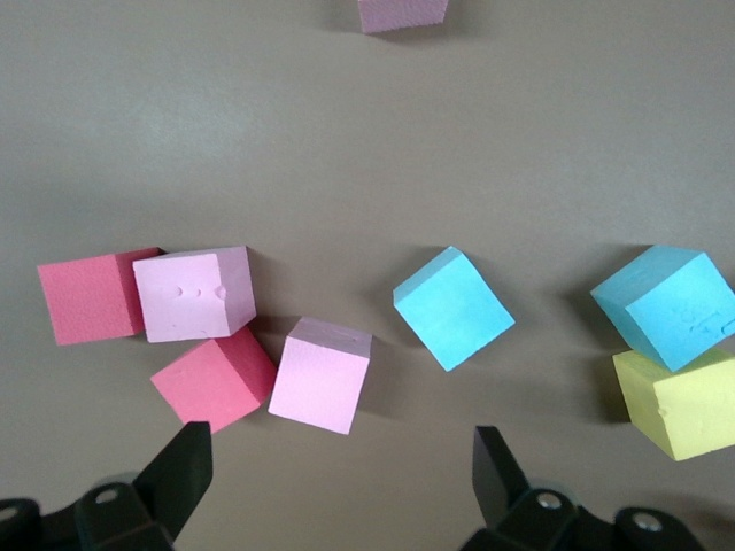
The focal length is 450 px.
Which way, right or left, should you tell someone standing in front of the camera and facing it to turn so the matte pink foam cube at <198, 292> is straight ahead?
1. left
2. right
2
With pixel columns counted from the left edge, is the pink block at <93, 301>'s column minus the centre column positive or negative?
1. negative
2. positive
1
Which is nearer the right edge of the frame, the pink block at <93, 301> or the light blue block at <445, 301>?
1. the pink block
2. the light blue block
2
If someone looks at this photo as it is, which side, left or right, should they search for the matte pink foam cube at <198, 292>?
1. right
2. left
2
